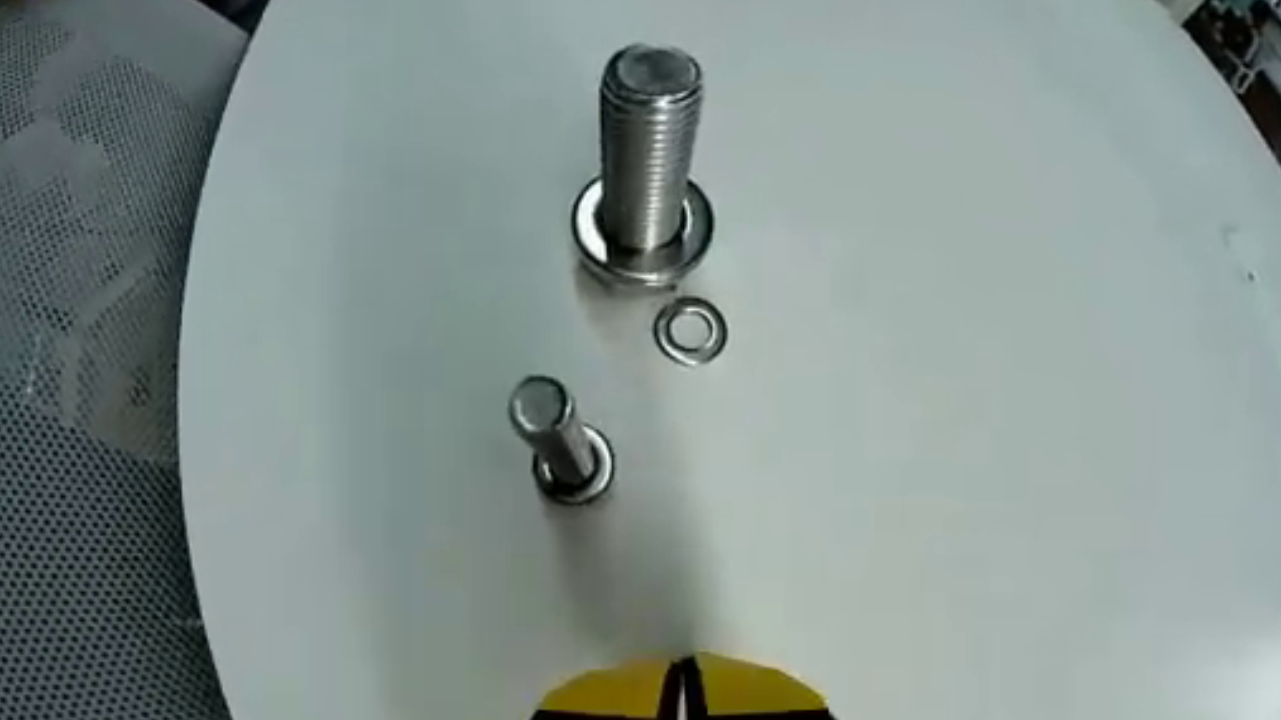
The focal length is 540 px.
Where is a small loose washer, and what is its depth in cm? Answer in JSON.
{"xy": [693, 332], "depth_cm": 14.5}
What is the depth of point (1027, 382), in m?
0.151
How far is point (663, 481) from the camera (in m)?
0.135
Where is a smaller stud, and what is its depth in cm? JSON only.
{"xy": [549, 428], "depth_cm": 7.3}
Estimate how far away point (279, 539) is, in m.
0.123
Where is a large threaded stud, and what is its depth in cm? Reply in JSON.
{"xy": [648, 137], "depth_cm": 9.2}
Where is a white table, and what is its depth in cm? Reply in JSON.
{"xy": [1006, 200], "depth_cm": 17.0}
